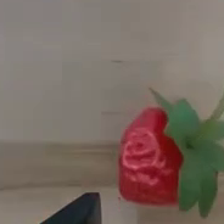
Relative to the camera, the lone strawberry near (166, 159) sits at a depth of 13 centimetres.
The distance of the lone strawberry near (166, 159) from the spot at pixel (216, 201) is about 3 centimetres.
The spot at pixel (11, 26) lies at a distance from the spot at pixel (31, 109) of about 3 centimetres.
